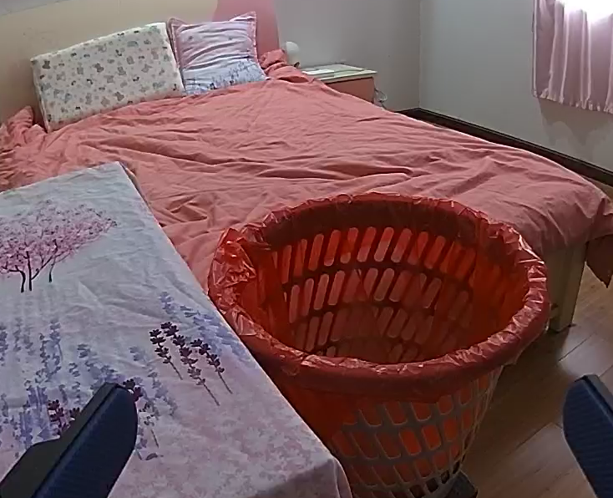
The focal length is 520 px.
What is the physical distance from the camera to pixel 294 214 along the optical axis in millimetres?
514

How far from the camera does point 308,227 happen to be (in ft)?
1.74

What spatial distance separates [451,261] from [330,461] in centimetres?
31.9

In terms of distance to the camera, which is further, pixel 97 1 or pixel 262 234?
pixel 97 1

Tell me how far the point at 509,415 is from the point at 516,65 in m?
2.16

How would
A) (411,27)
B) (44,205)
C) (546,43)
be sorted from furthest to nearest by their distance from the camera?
(411,27)
(546,43)
(44,205)

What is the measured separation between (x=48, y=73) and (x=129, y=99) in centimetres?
40.2

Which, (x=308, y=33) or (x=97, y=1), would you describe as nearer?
(x=97, y=1)

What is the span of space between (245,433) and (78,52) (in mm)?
2238

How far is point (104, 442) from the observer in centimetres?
9.3

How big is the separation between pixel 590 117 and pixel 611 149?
20.0cm

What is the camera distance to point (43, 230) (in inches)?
19.82

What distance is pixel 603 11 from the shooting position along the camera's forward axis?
196.4cm

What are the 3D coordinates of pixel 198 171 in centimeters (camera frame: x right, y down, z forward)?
(-29.8, -21.0, 138.7)

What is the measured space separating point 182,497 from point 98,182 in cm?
48.1

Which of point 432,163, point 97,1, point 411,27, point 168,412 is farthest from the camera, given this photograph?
point 411,27

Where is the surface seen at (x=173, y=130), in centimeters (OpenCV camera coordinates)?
(-48.2, -41.9, 177.7)

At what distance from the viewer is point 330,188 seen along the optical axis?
3.972 ft

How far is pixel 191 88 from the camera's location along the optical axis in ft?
7.31

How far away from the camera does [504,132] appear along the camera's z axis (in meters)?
2.81

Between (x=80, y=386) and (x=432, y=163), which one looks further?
(x=432, y=163)

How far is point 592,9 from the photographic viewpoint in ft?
6.61

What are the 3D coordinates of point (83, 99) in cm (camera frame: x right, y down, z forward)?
(-96.5, -62.8, 200.7)
